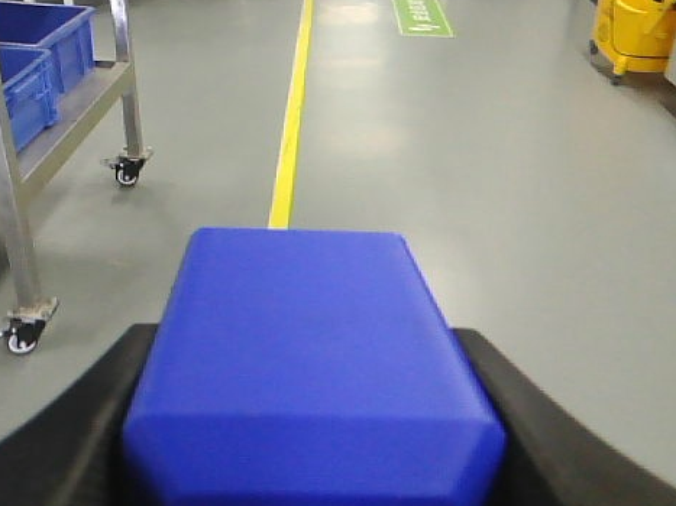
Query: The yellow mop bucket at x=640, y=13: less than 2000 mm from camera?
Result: No
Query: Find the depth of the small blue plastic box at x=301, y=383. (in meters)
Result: Approximately 0.10 m
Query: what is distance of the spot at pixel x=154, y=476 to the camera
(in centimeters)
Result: Approximately 8 cm
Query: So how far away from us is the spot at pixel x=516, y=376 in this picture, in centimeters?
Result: Approximately 11 cm
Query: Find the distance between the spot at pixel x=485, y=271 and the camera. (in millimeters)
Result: Approximately 1870 mm
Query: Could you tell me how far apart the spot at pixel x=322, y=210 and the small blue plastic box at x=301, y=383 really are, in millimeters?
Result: Approximately 1977 mm
